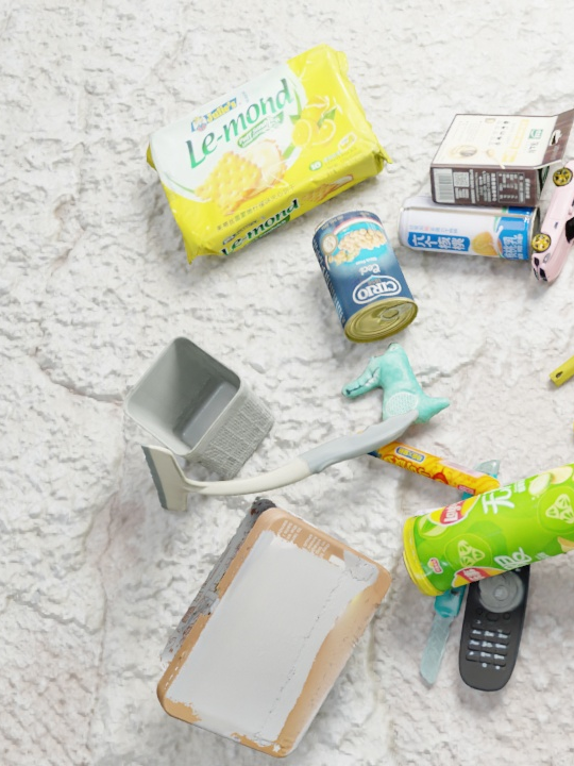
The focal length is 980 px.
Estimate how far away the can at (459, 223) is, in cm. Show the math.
Endpoints: (399, 219), (534, 234)
True span: about 13.3 cm
Span in the image = sqrt((534 - 399)^2 + (234 - 219)^2) = 136 px
Distance = focal length * true span / span in the image = 980 * 13.3 / 136 = 95.8 cm
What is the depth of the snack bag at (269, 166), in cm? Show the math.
Endpoints: (168, 205), (360, 102)
True span: about 23.0 cm
Span in the image = sqrt((360 - 168)^2 + (205 - 102)^2) = 218 px
Distance = focal length * true span / span in the image = 980 * 23.0 / 218 = 103.4 cm
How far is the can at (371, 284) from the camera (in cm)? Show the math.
Endpoints: (341, 214), (387, 336)
True span: about 12.8 cm
Span in the image = sqrt((387 - 341)^2 + (336 - 214)^2) = 130 px
Distance = focal length * true span / span in the image = 980 * 12.8 / 130 = 96.5 cm
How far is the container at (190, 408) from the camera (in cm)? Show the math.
Endpoints: (147, 369), (252, 453)
True span: about 12.7 cm
Span in the image = sqrt((252 - 147)^2 + (453 - 369)^2) = 134 px
Distance = focal length * true span / span in the image = 980 * 12.7 / 134 = 92.9 cm
